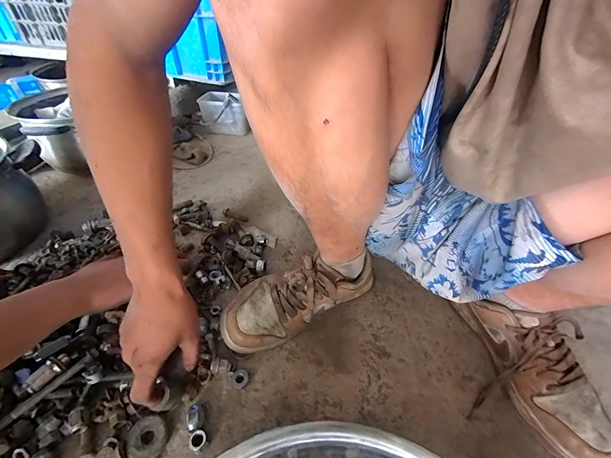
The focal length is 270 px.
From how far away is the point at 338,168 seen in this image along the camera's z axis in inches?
7.67

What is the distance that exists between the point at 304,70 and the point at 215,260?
17.24 inches

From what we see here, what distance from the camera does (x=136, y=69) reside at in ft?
0.704

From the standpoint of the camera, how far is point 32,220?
54.3 centimetres

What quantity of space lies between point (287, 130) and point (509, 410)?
0.444 metres

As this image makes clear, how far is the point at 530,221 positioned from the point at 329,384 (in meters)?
0.309

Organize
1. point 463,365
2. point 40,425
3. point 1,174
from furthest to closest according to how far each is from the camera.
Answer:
point 1,174 > point 463,365 > point 40,425

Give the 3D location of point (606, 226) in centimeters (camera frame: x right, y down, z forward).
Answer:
(22.6, -0.2, 20.6)

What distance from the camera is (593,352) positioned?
0.409 metres

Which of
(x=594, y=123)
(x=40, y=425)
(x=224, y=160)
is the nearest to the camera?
(x=594, y=123)

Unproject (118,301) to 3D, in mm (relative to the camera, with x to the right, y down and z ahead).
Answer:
(-259, 101, 382)

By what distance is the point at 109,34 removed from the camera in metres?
0.193

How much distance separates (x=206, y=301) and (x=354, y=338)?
251 mm

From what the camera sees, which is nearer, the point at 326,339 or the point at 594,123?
the point at 594,123

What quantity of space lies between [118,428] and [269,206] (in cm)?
46.3

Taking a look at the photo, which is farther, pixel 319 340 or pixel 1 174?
pixel 1 174

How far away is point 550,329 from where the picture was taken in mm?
334

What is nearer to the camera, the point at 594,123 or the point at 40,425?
the point at 594,123

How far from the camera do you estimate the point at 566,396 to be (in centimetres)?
32.1

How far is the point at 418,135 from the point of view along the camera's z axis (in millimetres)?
198

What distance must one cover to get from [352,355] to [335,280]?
4.98 inches

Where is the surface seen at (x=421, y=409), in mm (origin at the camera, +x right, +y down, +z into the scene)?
(152, 238, 361)

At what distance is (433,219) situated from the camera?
0.340 metres
